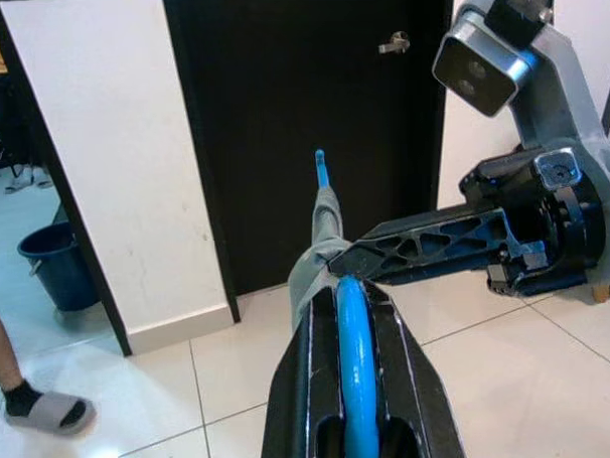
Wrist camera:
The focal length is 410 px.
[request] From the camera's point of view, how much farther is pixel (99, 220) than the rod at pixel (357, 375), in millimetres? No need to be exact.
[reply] 982
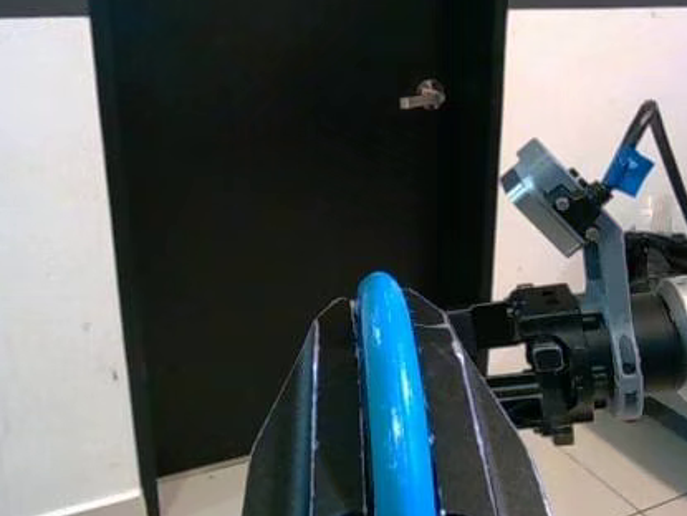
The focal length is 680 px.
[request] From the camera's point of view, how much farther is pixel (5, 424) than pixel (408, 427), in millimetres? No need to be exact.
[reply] 1063
